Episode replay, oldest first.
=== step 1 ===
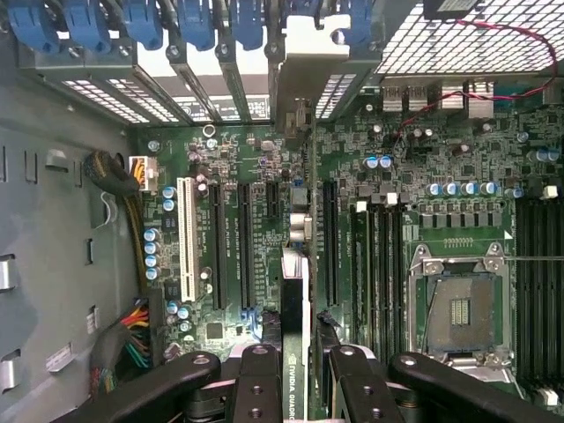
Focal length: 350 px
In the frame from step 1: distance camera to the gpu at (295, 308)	13 cm.
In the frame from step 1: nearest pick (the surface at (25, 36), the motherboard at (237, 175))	The surface at (25, 36).
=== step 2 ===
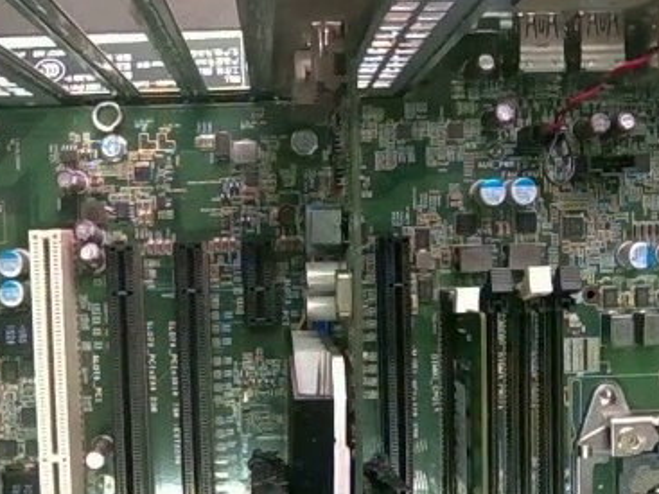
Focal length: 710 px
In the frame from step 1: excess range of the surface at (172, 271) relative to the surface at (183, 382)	16 cm.
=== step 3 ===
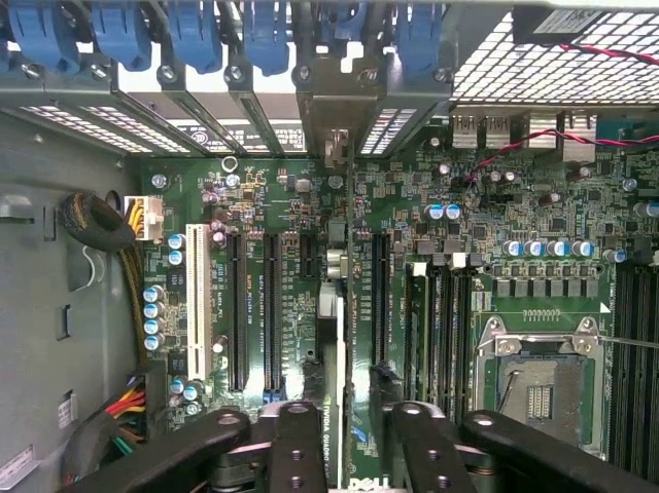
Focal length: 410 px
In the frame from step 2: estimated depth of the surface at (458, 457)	22 cm.
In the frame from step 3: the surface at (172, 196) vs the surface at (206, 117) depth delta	7 cm.
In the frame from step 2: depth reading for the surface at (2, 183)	21 cm.
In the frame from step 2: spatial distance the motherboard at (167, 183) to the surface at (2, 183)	5 cm.
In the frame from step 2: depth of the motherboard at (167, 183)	22 cm.
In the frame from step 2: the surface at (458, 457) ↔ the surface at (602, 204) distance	9 cm.
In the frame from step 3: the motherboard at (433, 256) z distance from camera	22 cm.
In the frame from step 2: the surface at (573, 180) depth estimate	22 cm.
